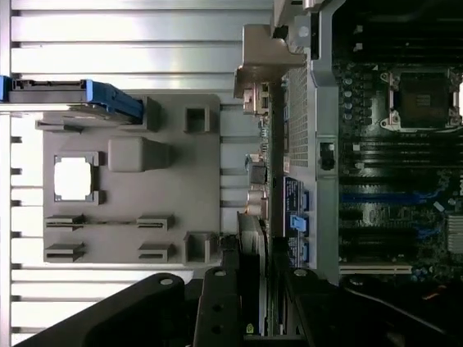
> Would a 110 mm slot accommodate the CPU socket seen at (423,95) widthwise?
Yes
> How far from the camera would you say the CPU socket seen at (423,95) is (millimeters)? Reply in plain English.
Its depth is about 381 mm.
